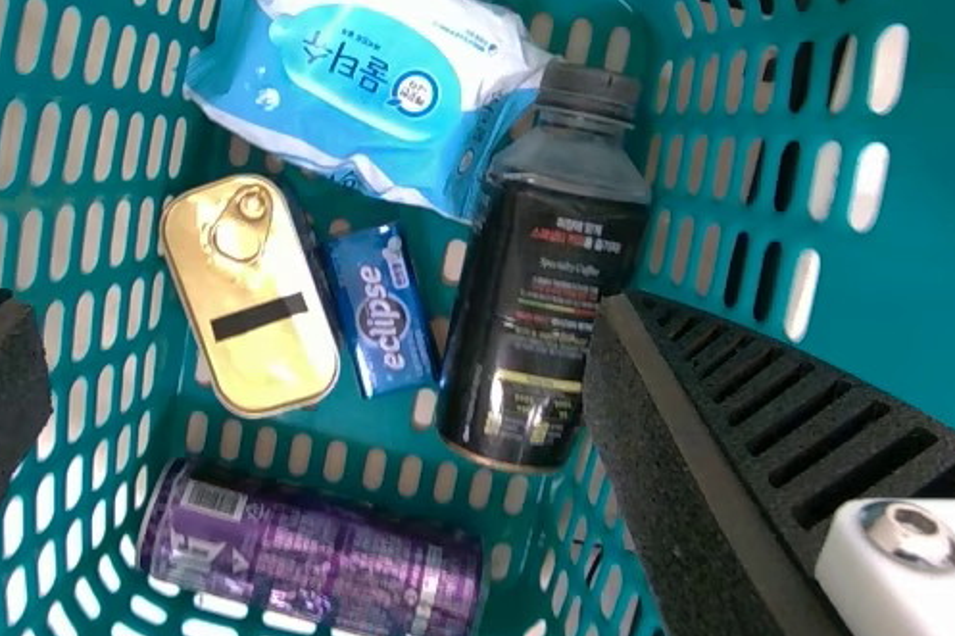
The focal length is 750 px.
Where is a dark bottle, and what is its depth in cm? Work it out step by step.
Pixel: (540, 275)
Endpoints: (498, 470), (600, 71)
Span in pixels = sqrt((600 - 498)^2 + (470 - 71)^2) = 412 px
Real span: about 16.3 cm
Depth = focal length * real span / span in pixels = 750 * 16.3 / 412 = 29.7 cm
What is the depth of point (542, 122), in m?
0.30
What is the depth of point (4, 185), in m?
0.22
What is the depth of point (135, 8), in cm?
26.7
